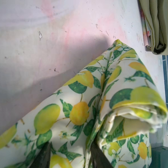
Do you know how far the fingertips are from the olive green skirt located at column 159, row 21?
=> About 40.5 cm.
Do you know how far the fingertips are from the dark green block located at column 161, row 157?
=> About 34.8 cm.
